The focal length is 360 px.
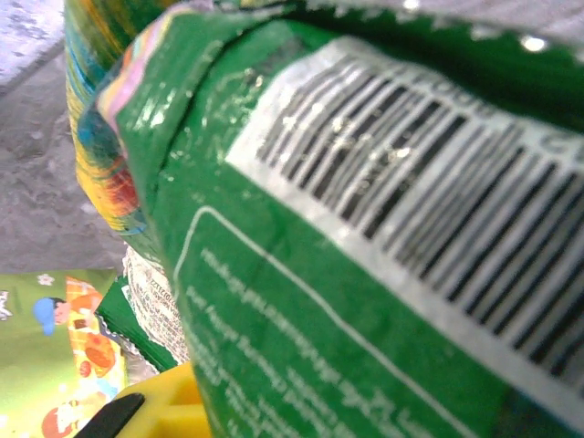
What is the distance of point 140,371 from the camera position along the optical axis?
38.3 centimetres

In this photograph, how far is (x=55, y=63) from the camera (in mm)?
525

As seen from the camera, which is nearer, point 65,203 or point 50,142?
point 65,203

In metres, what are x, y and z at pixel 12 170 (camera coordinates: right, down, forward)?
(-0.433, -0.076, 0.543)

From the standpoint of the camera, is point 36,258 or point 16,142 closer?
point 36,258

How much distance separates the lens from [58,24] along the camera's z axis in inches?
20.08

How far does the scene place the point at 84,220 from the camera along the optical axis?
454mm

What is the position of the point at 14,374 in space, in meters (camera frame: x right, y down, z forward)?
(-0.222, 0.123, 0.281)

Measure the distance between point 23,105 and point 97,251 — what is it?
30.6 centimetres

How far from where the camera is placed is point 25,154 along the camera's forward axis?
0.533 metres

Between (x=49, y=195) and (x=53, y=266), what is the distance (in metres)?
0.101

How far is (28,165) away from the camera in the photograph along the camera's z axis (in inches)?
20.65

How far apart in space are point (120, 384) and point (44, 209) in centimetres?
28.1

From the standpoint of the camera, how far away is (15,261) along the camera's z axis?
51.1 centimetres

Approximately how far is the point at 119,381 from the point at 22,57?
519mm

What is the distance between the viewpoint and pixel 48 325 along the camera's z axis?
32.3 cm

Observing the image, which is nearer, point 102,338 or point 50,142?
point 102,338
